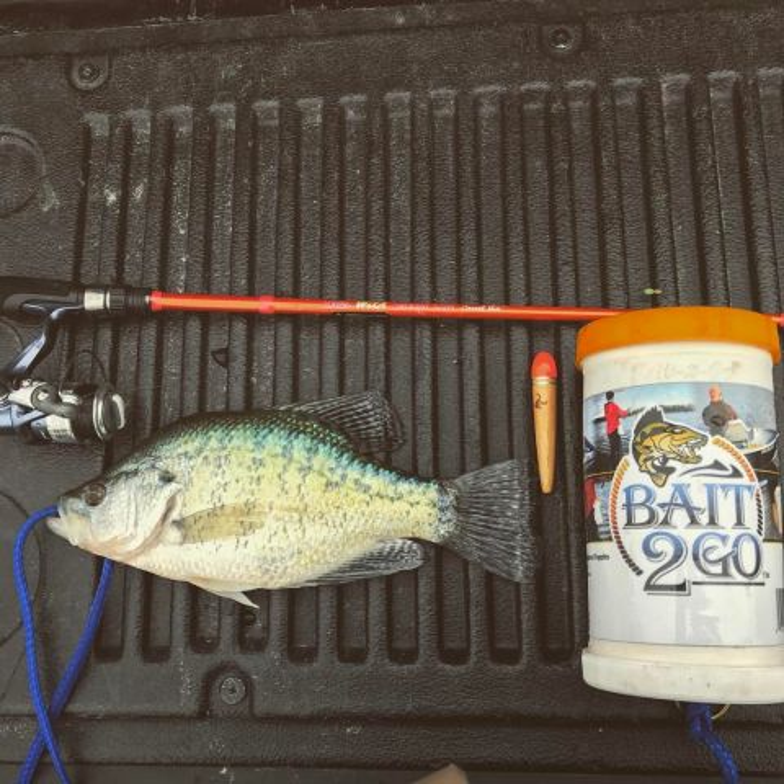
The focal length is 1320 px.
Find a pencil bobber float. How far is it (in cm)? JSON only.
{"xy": [544, 415], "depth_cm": 73.6}
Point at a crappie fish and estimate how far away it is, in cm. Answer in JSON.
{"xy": [291, 503], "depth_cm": 71.1}
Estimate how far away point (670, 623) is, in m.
0.64
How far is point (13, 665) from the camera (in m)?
0.73
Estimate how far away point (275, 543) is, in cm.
70.8
